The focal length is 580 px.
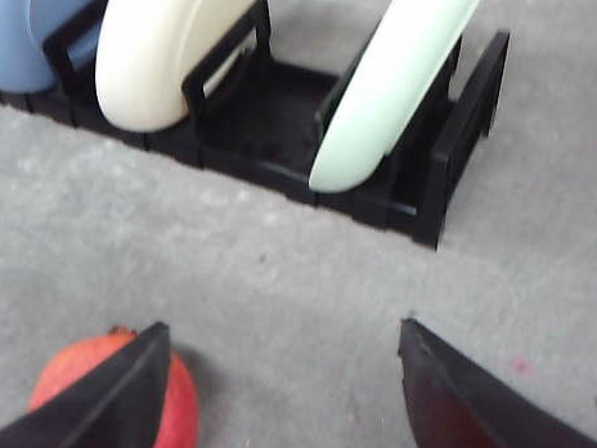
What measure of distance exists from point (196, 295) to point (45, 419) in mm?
272

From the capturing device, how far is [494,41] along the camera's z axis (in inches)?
13.90

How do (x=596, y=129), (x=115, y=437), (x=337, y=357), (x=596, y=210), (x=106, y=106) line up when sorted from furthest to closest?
1. (x=596, y=129)
2. (x=596, y=210)
3. (x=106, y=106)
4. (x=337, y=357)
5. (x=115, y=437)

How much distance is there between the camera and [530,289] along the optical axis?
335 millimetres

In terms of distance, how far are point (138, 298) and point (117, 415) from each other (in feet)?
0.90

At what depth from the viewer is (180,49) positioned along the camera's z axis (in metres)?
0.33

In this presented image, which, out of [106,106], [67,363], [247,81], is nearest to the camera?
[67,363]

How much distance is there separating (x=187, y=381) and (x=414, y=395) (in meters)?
0.19

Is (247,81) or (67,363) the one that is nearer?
(67,363)

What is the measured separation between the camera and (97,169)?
0.43 metres

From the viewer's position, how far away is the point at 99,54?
1.019 ft

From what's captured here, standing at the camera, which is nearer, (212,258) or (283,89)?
(212,258)

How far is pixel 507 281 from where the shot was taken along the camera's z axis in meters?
0.34

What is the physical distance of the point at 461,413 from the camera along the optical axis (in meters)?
0.09

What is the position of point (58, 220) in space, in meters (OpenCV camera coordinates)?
(-0.167, -0.002, 0.402)

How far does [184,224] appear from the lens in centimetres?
38.9

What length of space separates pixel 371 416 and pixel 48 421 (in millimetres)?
239

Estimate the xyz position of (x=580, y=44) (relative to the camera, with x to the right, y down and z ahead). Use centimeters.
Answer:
(22.2, -14.2, 46.1)

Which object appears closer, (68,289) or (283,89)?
(68,289)

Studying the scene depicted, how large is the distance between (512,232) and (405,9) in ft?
0.58

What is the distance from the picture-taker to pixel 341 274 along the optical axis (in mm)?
353

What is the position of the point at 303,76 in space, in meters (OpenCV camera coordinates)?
(0.004, -0.116, 0.454)

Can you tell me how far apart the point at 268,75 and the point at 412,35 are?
0.24 meters
